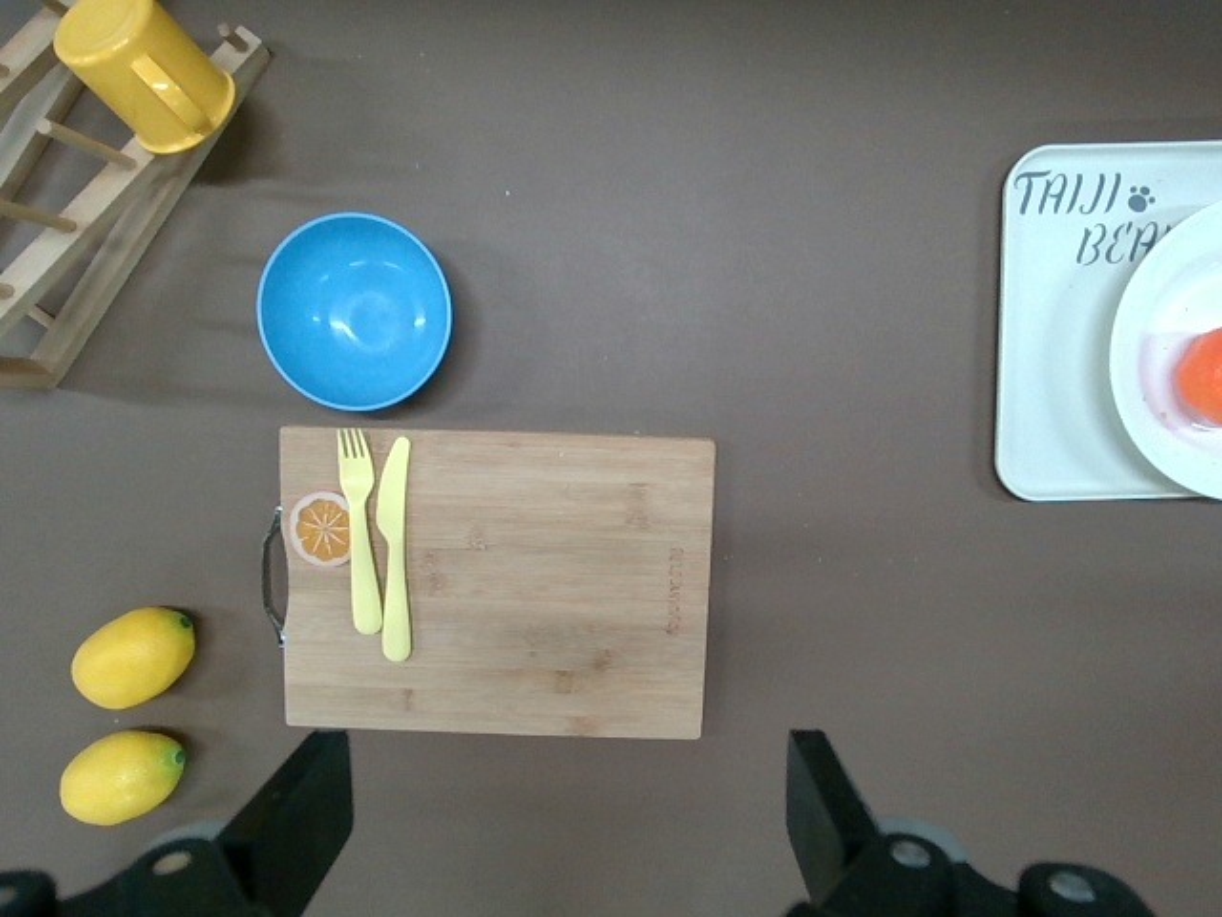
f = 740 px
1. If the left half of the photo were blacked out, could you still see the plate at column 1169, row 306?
Yes.
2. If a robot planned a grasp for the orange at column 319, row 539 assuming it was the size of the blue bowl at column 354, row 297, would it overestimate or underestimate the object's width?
Overestimate.
